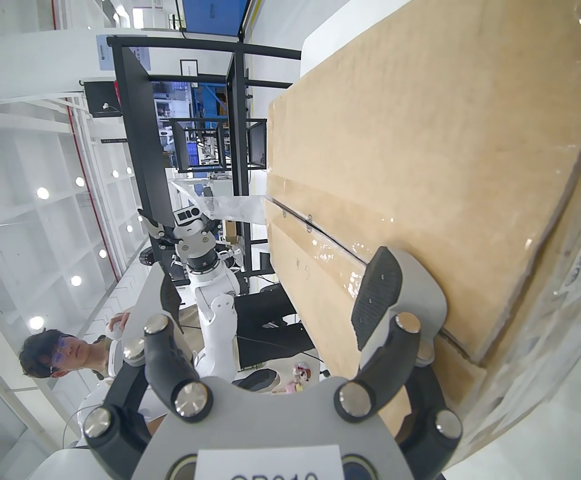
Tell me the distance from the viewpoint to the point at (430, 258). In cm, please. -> about 8.2 centimeters
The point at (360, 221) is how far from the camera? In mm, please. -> about 125 millimeters
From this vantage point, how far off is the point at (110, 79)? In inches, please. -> about 109.4 inches
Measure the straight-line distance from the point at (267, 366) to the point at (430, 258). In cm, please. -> about 121.3 centimeters
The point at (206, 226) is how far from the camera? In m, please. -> about 0.387 meters
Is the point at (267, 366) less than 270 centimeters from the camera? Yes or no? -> yes
